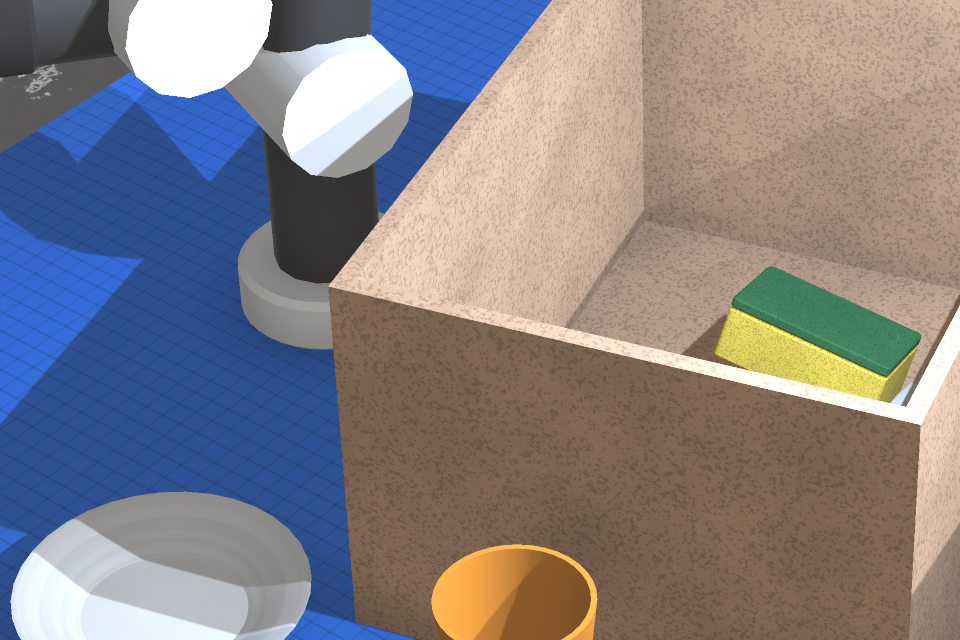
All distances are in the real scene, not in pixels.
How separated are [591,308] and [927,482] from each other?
1.424 feet

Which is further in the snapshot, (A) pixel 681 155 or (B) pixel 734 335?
(A) pixel 681 155

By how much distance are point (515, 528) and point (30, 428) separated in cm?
36.1

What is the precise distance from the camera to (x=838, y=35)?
1.861 metres

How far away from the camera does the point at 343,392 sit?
1628 mm

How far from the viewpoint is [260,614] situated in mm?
1718

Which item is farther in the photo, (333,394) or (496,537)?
(333,394)

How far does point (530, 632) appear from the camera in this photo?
1615 mm

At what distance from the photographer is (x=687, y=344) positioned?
6.226ft

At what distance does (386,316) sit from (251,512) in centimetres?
22.3

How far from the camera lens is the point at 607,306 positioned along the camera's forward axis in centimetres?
193.0

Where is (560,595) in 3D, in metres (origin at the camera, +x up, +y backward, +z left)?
(-0.134, -1.594, -0.039)

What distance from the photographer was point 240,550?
175.6 centimetres

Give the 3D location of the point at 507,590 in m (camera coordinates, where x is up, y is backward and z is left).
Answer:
(-0.133, -1.602, -0.013)

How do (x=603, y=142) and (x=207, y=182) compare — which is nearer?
(x=603, y=142)

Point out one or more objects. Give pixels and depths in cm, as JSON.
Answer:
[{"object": "sponge", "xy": [815, 338], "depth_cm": 178.1}]

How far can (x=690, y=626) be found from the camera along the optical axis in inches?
63.86

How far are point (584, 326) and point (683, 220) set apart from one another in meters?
0.114
